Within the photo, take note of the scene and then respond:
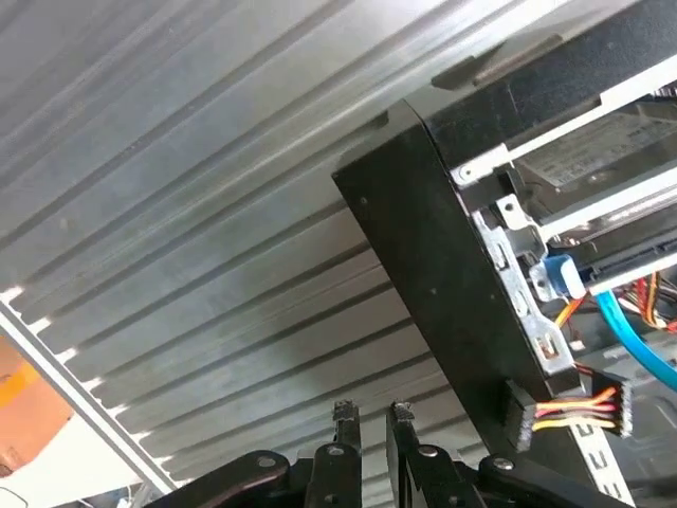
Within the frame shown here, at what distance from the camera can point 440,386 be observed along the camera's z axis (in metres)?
0.389

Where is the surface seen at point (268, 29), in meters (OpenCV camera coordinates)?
(-0.048, -0.158, 0.285)

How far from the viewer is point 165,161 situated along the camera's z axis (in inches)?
12.99

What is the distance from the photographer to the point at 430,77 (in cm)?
28.7

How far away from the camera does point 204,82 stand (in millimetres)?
303

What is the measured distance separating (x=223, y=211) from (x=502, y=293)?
0.248 meters

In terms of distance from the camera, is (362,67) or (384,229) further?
(362,67)

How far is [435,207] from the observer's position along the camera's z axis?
145 mm

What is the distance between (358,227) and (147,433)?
1.097 feet

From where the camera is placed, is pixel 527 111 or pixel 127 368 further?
pixel 127 368

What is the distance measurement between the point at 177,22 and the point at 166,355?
290mm

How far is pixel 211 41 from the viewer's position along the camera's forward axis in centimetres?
29.1

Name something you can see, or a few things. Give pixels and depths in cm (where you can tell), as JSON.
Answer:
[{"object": "loose power connector", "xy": [571, 411], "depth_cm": 17.0}, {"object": "blue data cable", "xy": [635, 341]}, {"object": "ridged metal table", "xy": [160, 212], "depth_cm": 34.8}, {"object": "open computer case", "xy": [444, 266], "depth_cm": 15.3}]

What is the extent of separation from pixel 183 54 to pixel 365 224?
0.760 feet

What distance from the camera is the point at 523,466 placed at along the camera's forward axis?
10.3 centimetres

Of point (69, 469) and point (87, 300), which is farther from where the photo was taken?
point (69, 469)

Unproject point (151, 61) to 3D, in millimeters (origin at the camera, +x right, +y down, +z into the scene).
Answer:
(-135, -143, 300)

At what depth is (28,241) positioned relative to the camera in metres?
0.373
